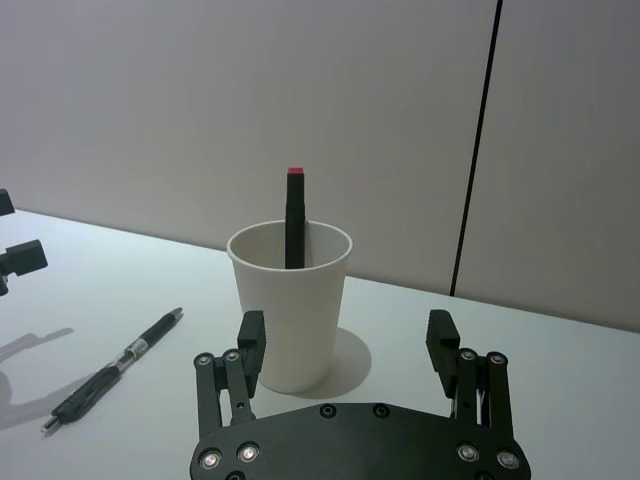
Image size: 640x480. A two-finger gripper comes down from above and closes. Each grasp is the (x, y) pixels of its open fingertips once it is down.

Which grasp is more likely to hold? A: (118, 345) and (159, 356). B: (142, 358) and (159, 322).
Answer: A

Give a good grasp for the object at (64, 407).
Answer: [[114, 352], [148, 360]]

